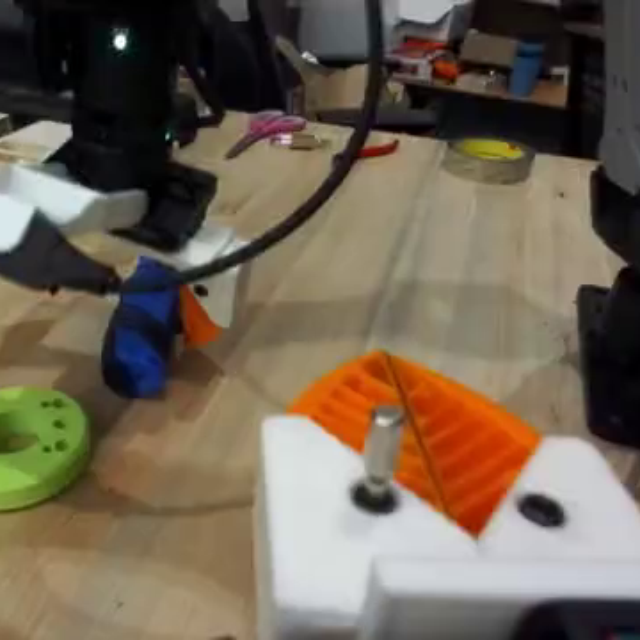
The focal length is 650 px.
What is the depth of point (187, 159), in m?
0.828
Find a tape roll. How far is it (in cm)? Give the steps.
Location: (488, 160)
Endpoints: (443, 161), (532, 161)
Size in pixels = 532 − 443 = 89 px
Real size ≈ 10.4 cm
Depth = focal length × real size ÷ size in pixels = 650 × 10.4 ÷ 89 = 76.0 cm
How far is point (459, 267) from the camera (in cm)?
60.0
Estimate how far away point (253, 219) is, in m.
0.682
